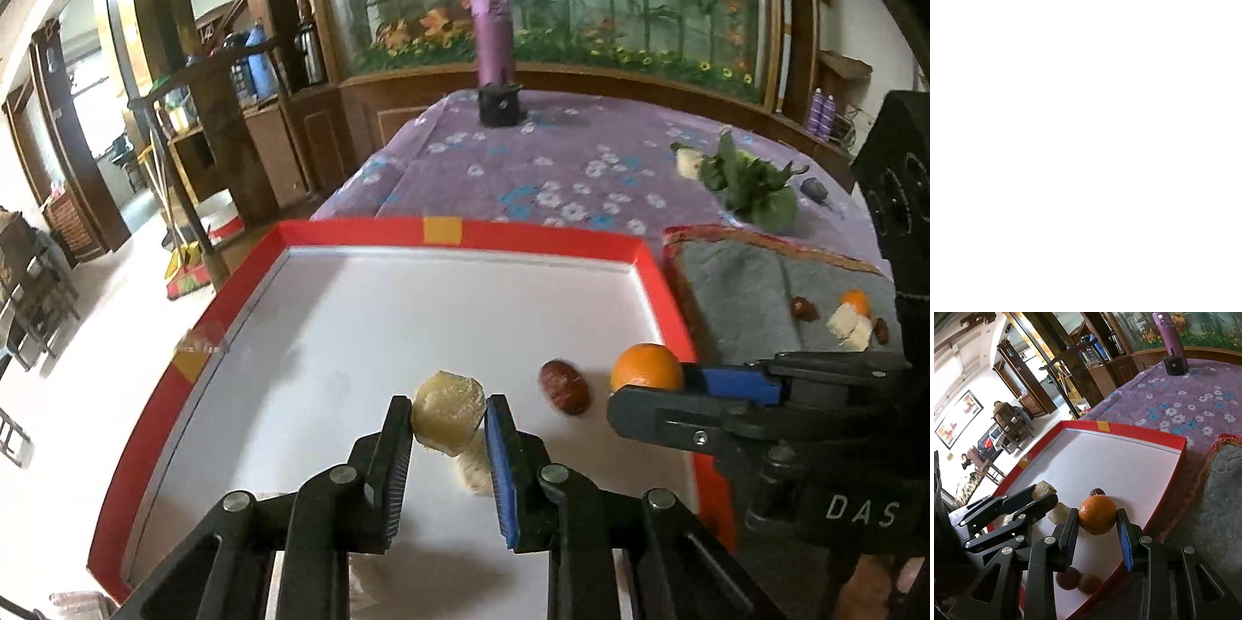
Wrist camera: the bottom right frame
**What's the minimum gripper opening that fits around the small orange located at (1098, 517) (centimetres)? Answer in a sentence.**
The breadth of the small orange located at (1098, 517) is about 3.2cm.

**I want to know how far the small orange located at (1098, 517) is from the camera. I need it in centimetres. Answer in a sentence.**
From the look of it, the small orange located at (1098, 517) is 10.4cm from the camera.

